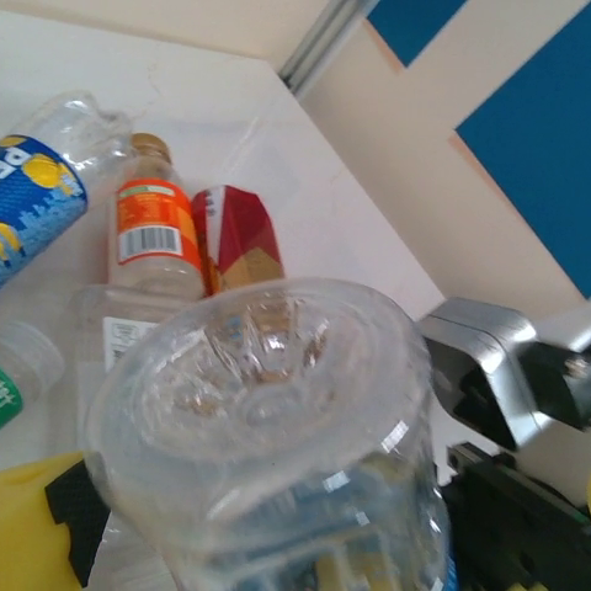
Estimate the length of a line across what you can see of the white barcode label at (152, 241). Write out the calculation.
Real size ≈ 3.6 cm
Opposite edges: (120, 246), (180, 238)
Size in the image = √((180 - 120)² + (246 - 238)²) = 61 px
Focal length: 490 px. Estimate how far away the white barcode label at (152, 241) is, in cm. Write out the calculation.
Distance from the camera = focal length × real size / size in the image = 490 × 3.6 / 61 = 28.9 cm
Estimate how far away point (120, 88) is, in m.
0.45
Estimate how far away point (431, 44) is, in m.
0.65
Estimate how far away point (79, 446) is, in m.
0.27
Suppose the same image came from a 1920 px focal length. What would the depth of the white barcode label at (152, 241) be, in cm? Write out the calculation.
Distance from the camera = focal length × real size / size in the image = 1920 × 3.6 / 61 = 113.3 cm
